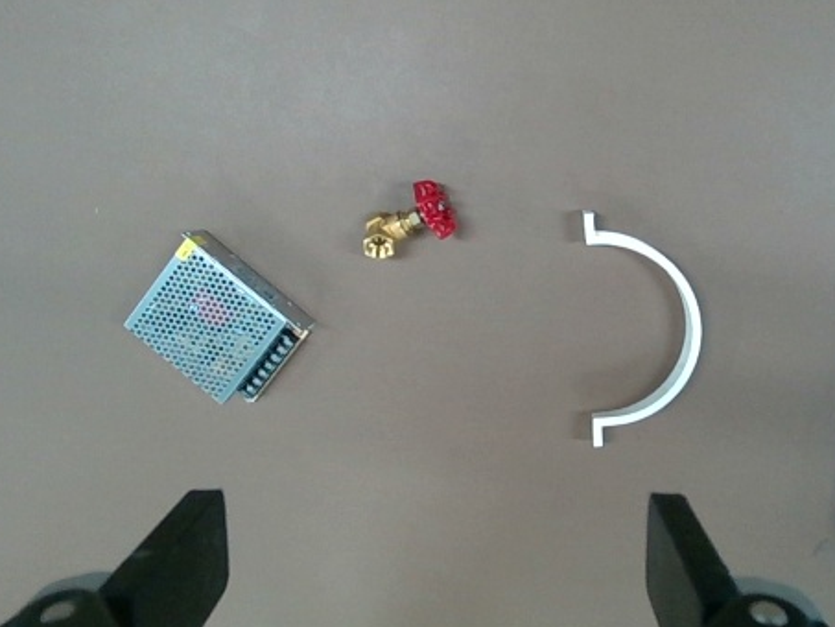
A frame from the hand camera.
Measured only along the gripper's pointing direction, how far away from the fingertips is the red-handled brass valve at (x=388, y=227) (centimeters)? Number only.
42.8

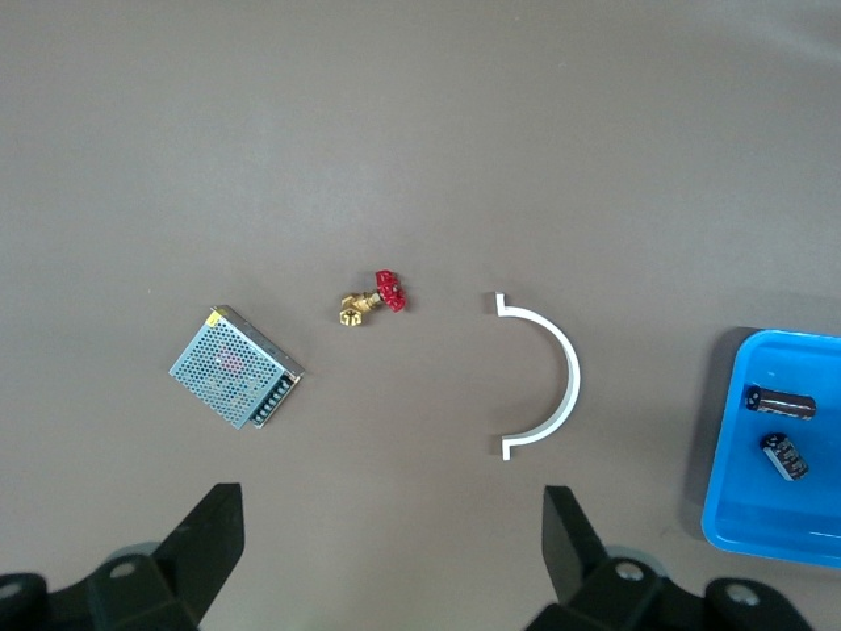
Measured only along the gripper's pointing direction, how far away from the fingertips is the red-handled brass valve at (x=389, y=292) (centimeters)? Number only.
41.1

